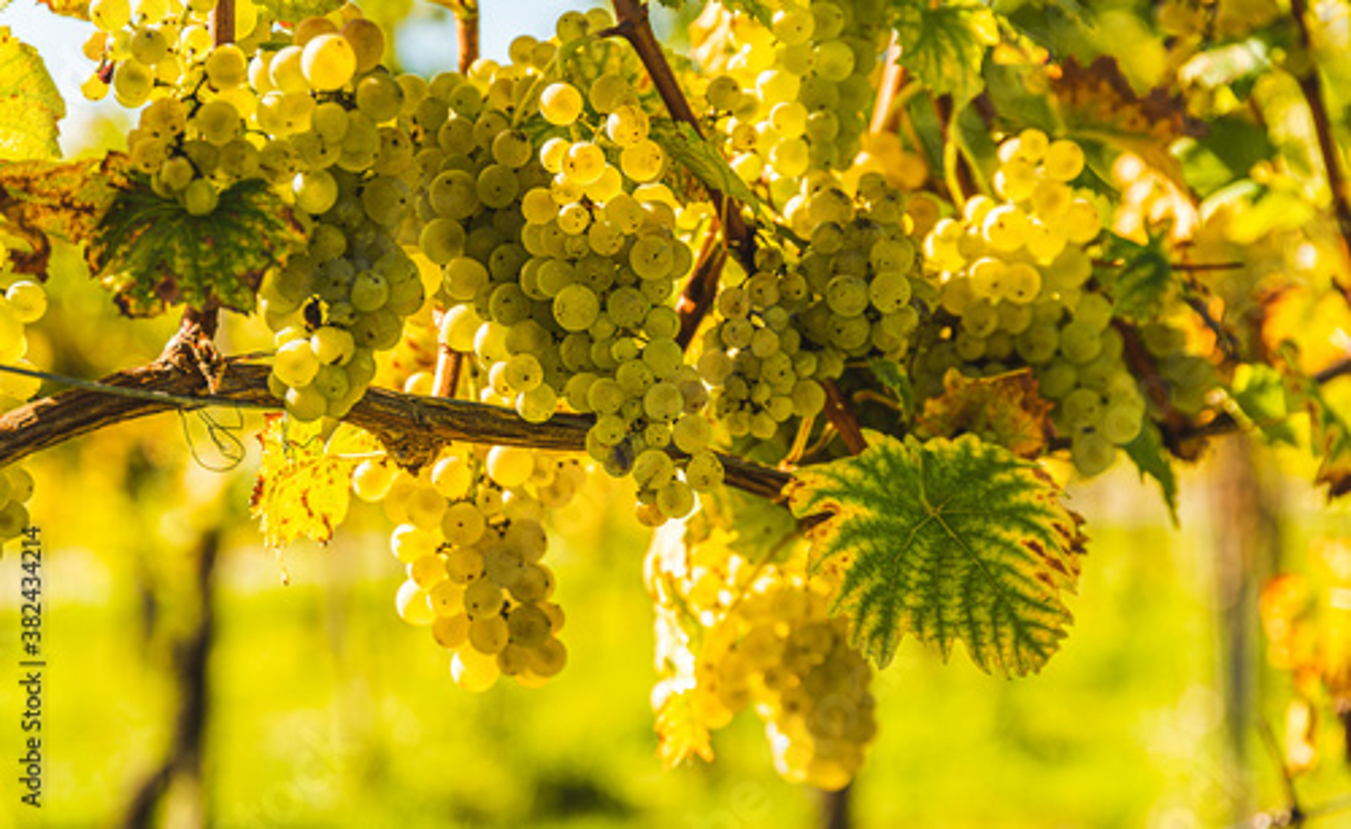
**Question:** How far is the grape stem located at (701, 287) from where the picture was taken?
**Answer:** ~59.3 cm.

**Question:** How far into the scene is the grape bunch located at (568, 255), counting from the camera?
**Answer:** ~52.0 cm.

**Question:** Estimate how far from the lens pixel (1052, 373) is.
**Answer:** ~64.7 cm.

**Question:** What is the distance between the camera and the green grape leaf located at (944, 549)?
**Answer:** ~58.9 cm.

**Question:** Distance from camera: which is greater, pixel (1236, 195) or pixel (860, 600)?
**Answer:** Pixel (1236, 195).

**Question:** How far is the green grape leaf located at (944, 549) away from the grape stem located at (701, 287)?
**Answer:** ~12.1 cm.

